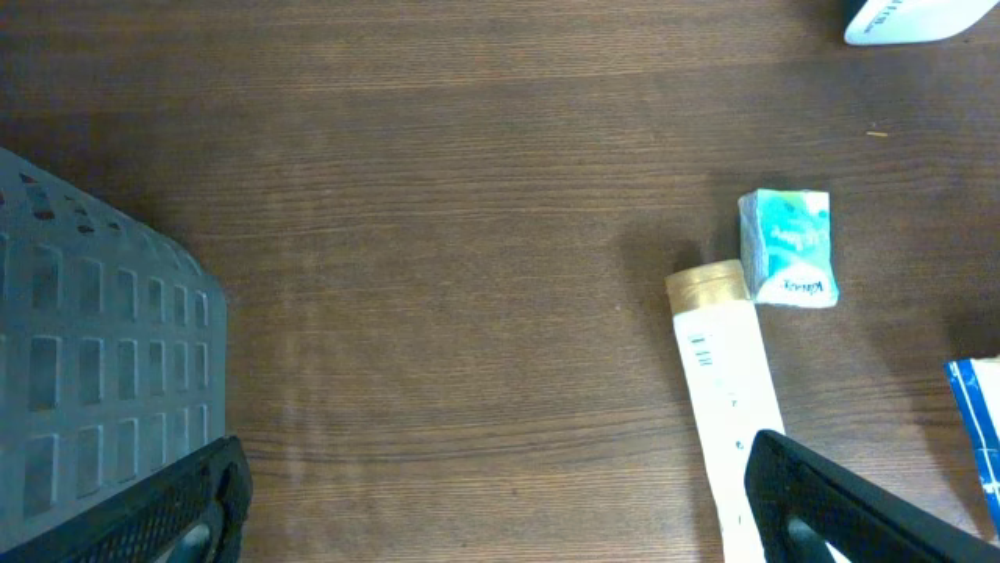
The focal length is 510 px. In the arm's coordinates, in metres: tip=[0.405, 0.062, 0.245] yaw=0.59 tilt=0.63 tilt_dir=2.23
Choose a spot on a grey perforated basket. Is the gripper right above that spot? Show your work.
Grey perforated basket: at (113, 304)
Where the gripper would land: (516, 395)
Gap right in the image ~ -0.177 m
Gap up in the image ~ 0.044 m
Image right, in the arm's axes = (cos(yaw), sin(yaw)) = (cos(0.59), sin(0.59)) = (0.831, 0.556)
Image up, in the arm's axes = (-sin(yaw), cos(yaw)) = (-0.556, 0.831)
Move = gap right * image right + gap up * image up = -0.177 * (0.831, 0.556) + 0.044 * (-0.556, 0.831) = (-0.172, -0.062) m
New position = tip + move = (0.405, 0.062) + (-0.172, -0.062) = (0.233, 0.000) m
Distance to move = sqrt((-0.172)**2 + (-0.062)**2) = 0.183 m
Lined up (within 0.02 m)? 0.183 >= 0.02, so no
